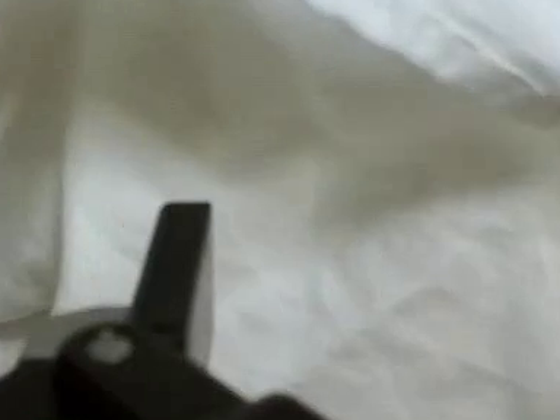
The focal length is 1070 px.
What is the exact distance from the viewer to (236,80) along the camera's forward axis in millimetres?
213

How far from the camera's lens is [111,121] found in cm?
22.8

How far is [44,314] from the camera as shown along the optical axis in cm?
27.2

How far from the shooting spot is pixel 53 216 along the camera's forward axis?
0.246 meters

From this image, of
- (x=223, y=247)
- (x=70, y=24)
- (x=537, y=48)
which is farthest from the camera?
(x=223, y=247)

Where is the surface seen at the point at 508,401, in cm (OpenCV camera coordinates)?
(4.9, 4.1, 23.3)

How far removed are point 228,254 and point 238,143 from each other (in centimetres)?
2.7

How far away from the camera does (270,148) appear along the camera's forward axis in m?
0.221

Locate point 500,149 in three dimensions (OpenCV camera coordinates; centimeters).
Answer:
(4.3, -1.2, 20.6)

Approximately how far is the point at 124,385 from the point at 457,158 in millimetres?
116

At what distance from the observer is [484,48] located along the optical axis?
18.4 centimetres

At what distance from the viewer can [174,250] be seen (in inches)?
5.51

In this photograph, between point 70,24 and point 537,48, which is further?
point 70,24

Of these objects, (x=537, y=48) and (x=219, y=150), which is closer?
(x=537, y=48)

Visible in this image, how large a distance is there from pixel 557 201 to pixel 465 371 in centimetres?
4.4

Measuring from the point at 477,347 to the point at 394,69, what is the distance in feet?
0.234

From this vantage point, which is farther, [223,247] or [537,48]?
[223,247]

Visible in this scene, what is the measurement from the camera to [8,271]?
262 mm

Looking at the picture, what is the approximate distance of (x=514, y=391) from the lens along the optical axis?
23.1 cm

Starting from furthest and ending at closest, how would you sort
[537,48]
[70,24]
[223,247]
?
[223,247] > [70,24] > [537,48]

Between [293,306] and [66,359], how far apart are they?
0.125m

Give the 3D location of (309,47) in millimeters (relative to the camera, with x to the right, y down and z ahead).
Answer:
(5, -29, 189)

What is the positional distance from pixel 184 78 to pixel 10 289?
8.2 cm
